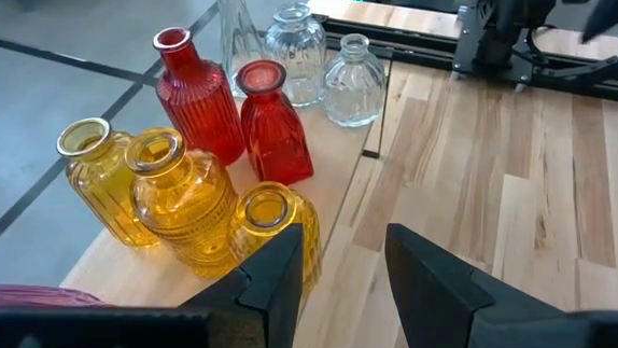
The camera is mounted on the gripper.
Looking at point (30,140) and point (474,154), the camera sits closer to point (474,154).
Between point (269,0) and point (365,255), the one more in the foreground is point (365,255).
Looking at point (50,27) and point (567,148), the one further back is point (50,27).
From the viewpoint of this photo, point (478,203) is 0.465 m away.
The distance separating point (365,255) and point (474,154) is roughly 0.233 m.
